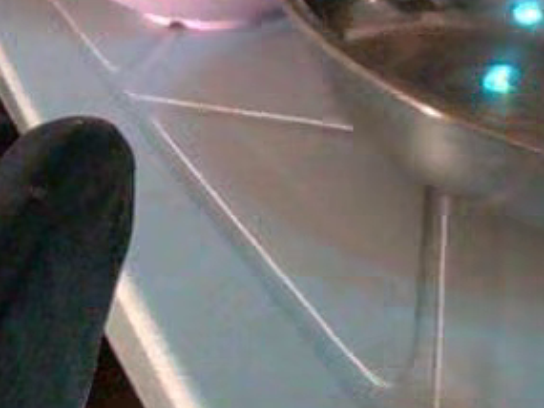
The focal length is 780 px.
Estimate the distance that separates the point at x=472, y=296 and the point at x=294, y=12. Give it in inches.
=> about 3.1in
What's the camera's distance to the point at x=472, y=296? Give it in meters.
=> about 0.168m
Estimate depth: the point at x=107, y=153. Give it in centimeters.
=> about 9.1cm
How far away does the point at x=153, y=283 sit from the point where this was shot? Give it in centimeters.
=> about 18.3cm
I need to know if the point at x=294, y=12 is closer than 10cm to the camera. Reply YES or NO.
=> NO
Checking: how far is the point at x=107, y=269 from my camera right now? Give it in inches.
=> about 3.6in
